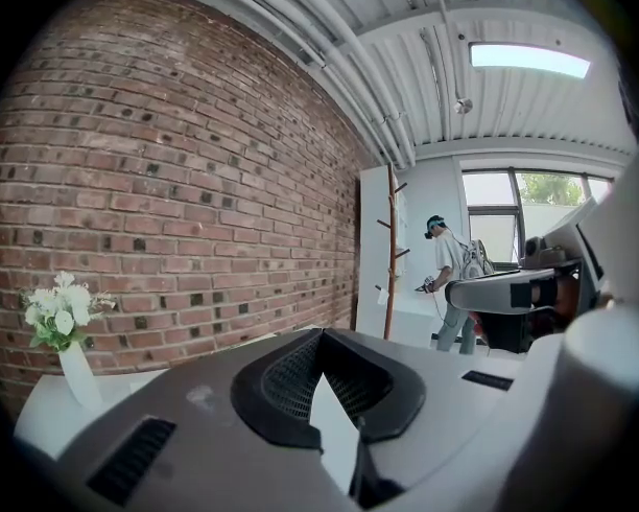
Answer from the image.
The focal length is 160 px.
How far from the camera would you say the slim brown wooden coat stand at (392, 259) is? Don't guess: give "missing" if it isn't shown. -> That's 83.0 cm.
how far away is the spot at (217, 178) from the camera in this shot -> I'd estimate 47.5 cm.
